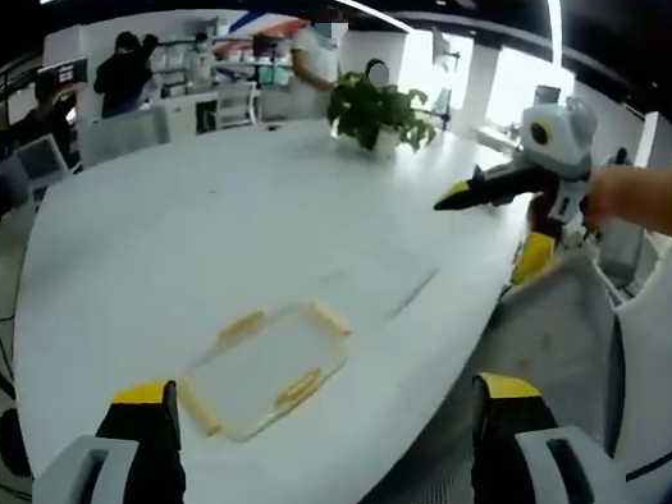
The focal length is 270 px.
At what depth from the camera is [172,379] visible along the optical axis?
0.232 metres

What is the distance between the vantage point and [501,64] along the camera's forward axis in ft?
11.868

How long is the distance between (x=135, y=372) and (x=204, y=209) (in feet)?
1.185

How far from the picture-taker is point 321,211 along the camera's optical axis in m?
0.545

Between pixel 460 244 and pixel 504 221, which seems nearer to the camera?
pixel 460 244

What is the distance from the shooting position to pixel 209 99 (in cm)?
236.7

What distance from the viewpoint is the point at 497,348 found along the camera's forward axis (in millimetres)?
321

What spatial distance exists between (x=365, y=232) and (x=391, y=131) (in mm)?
468

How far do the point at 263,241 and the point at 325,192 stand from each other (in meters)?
0.232

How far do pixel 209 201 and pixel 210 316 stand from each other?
31.4 centimetres

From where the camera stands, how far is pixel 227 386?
0.241m

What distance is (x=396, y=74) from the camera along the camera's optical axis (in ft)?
16.556

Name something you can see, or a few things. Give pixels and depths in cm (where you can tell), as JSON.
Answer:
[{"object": "clear plastic food container", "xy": [266, 367]}, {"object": "white table", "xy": [190, 216], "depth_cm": 47.6}, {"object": "potted plant", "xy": [384, 108], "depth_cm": 74.6}]

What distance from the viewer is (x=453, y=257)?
1.578ft

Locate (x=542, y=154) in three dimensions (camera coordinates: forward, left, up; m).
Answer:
(0.199, -0.206, 0.097)

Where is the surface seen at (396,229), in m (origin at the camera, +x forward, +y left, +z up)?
(0.530, -0.119, 0.044)

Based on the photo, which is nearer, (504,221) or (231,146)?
(504,221)

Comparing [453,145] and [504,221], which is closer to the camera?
[504,221]
